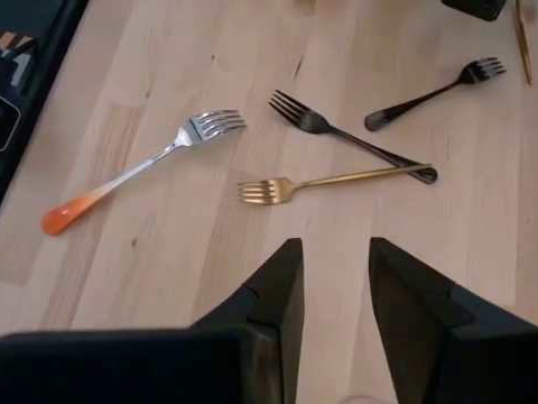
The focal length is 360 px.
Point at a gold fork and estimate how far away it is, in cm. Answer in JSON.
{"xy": [271, 191], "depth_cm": 33.7}
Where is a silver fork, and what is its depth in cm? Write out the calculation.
Location: (212, 124)
Edges: (42, 223), (236, 111)
Size in pixels = √((236 − 42)² + (223 − 111)²) = 224 px
Actual size ≈ 19.9 cm
Distance = focal length × actual size ÷ size in pixels = 360 × 19.9 ÷ 224 = 32.0 cm
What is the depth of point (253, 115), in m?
0.360
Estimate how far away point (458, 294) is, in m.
0.071
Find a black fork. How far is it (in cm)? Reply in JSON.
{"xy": [304, 118], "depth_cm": 35.8}
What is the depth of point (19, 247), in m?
0.313
